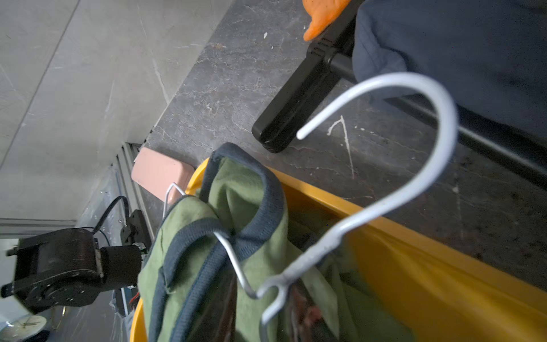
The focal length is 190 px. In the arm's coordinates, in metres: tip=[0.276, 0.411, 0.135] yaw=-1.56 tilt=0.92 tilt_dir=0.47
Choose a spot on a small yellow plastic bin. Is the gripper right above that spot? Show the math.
Small yellow plastic bin: pixel (453, 298)
Going straight down, the gripper lands at: (265, 280)
Gap right in the image ≈ 0.091 m
Gap up in the image ≈ -0.017 m
Image right, in the arm's axes = (cos(yaw), sin(yaw)) = (cos(-1.56), sin(-1.56)) = (0.011, -1.000)
Image up, in the arm's axes = (-sin(yaw), cos(yaw)) = (1.000, 0.011)
Move = gap right × image right + gap up × image up = 0.091 × (0.011, -1.000) + (-0.017) × (1.000, 0.011) = (-0.016, -0.091) m
Target = tip + move = (0.276, 0.411) + (-0.016, -0.091) = (0.260, 0.320) m
Distance to move = √((-0.016)² + (-0.091)²) = 0.092 m
Lined up (within 0.02 m)? 0.092 ≥ 0.02, so no
